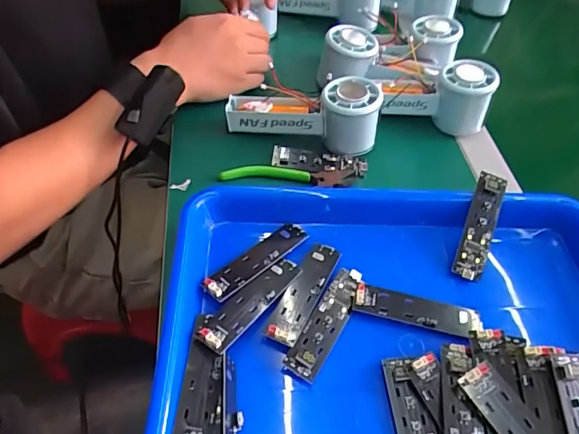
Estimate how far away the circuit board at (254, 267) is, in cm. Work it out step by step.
Endpoints: (208, 294), (303, 229)
True size ≈ 8.7 cm
Size in pixels = √((303 - 208)² + (294 - 229)²) = 115 px
Focal length ≈ 470 px
Distance = focal length × true size / size in pixels = 470 × 8.7 / 115 = 35.6 cm
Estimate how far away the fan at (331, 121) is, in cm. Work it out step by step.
Endpoints: (229, 97), (376, 127)
True size ≈ 14.9 cm
Size in pixels = √((376 - 229)² + (127 - 97)²) = 150 px
Distance = focal length × true size / size in pixels = 470 × 14.9 / 150 = 46.7 cm
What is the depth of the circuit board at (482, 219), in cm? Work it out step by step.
Endpoints: (495, 175), (464, 279)
True size ≈ 8.7 cm
Size in pixels = √((495 - 464)² + (279 - 175)²) = 109 px
Distance = focal length × true size / size in pixels = 470 × 8.7 / 109 = 37.5 cm
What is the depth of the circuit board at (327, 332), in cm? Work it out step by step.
Endpoints: (356, 270), (295, 375)
True size ≈ 8.5 cm
Size in pixels = √((356 - 295)² + (375 - 270)²) = 121 px
Distance = focal length × true size / size in pixels = 470 × 8.5 / 121 = 33.0 cm
